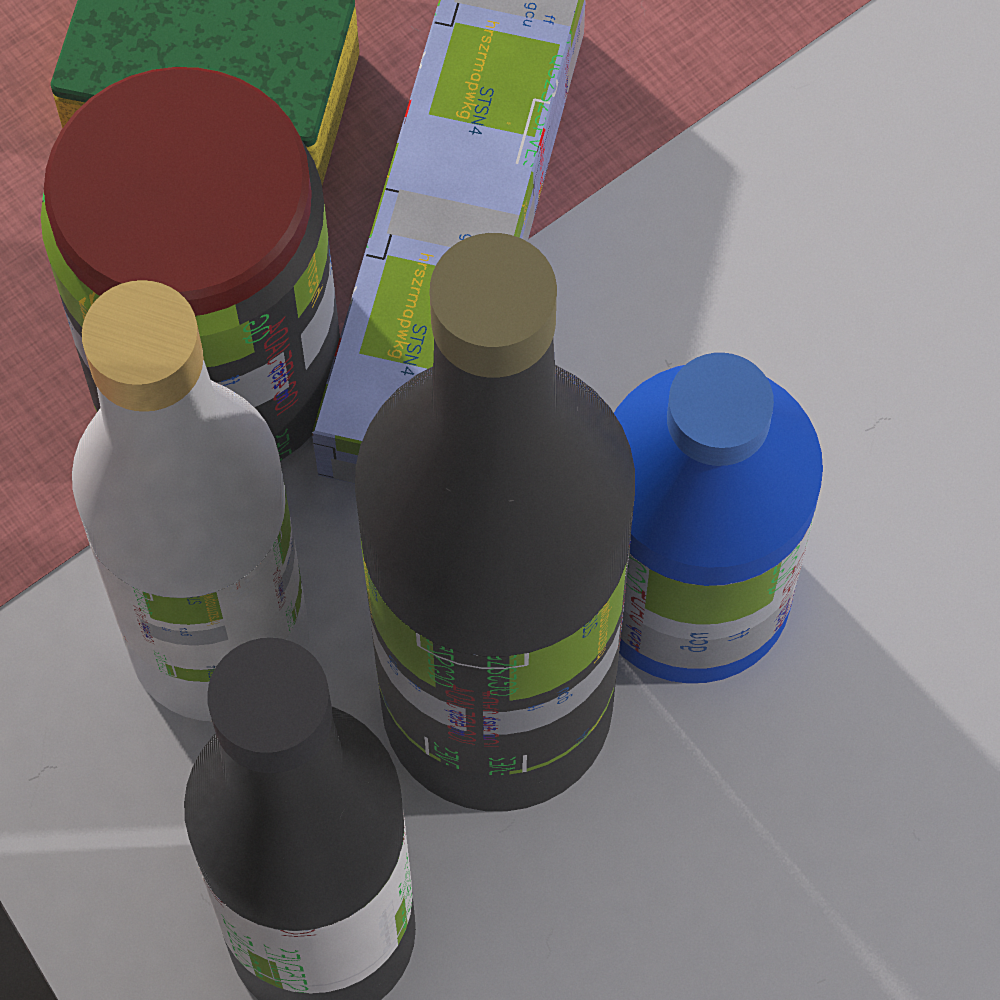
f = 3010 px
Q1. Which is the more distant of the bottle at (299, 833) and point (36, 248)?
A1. point (36, 248)

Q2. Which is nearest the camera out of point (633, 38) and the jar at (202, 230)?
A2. the jar at (202, 230)

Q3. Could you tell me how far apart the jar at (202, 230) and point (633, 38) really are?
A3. about 24.3 centimetres

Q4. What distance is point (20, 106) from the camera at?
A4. about 107.0 centimetres

